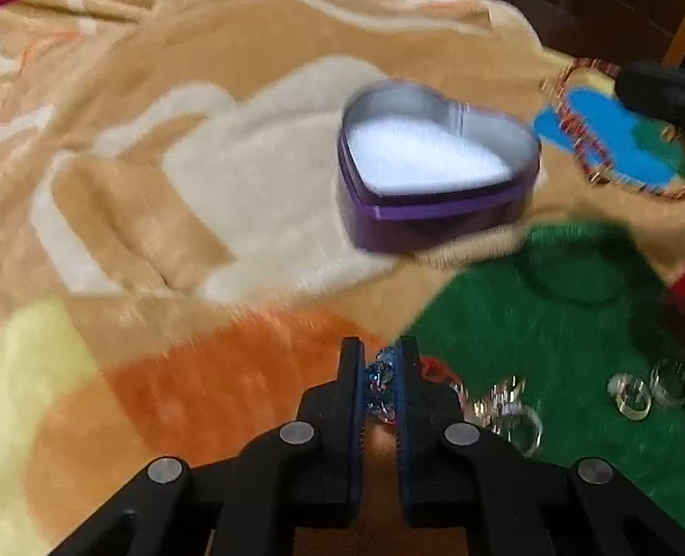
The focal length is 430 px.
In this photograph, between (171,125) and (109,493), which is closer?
(109,493)

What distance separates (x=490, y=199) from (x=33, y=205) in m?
0.239

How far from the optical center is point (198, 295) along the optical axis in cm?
17.3

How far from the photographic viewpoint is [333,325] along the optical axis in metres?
0.165

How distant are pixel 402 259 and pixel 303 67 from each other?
151 millimetres

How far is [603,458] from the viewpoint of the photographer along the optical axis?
0.127 m

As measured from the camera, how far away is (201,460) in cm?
11.4

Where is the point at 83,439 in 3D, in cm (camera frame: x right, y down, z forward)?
(-8.0, 5.1, 10.8)

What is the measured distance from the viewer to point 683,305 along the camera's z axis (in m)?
0.160

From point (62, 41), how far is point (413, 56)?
38.4cm

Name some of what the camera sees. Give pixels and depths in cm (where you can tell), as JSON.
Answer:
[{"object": "heart-shaped tin", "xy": [440, 174]}, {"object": "blanket", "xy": [137, 226], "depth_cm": 19.3}]

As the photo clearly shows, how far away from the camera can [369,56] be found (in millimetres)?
267

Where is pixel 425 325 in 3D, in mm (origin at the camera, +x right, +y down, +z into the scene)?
(32, 19, 167)

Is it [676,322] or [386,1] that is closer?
[676,322]

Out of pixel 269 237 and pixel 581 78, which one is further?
pixel 581 78

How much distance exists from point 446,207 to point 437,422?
102 mm

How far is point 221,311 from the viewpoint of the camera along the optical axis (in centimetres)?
15.7

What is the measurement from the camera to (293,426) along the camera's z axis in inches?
3.33
